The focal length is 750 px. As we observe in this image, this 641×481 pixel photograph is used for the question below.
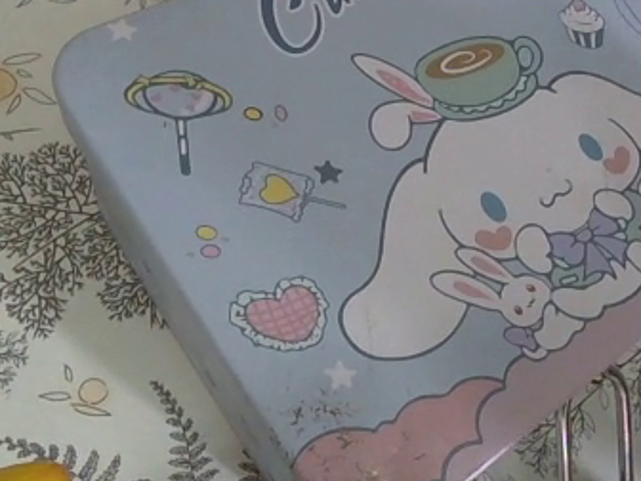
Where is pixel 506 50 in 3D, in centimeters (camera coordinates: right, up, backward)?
(4.9, 5.1, -19.2)

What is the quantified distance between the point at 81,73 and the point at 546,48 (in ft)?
0.382

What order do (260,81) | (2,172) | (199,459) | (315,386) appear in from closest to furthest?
(315,386) → (260,81) → (199,459) → (2,172)

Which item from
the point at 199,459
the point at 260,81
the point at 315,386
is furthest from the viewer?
the point at 199,459

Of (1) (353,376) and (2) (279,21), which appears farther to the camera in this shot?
(2) (279,21)

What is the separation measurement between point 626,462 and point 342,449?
105 millimetres

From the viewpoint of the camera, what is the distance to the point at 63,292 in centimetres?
22.8

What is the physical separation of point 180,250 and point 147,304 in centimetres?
7.6

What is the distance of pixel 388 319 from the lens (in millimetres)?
161

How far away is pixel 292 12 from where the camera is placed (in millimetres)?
184

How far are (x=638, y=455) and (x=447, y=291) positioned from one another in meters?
0.120

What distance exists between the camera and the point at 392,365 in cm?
15.8

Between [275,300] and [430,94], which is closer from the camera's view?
[275,300]

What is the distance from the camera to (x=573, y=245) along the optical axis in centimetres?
17.5

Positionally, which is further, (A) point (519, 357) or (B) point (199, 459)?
(B) point (199, 459)

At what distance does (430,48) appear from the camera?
18.8 cm

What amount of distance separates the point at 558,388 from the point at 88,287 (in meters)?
0.139

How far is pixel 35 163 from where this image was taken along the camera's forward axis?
241 mm

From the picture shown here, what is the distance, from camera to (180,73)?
17.4cm

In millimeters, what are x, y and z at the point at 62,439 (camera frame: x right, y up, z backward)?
(-69, -54, -214)

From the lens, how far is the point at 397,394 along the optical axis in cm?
15.6

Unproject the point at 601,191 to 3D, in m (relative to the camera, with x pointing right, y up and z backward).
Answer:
(0.072, 0.012, -0.182)

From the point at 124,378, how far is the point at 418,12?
0.131 meters
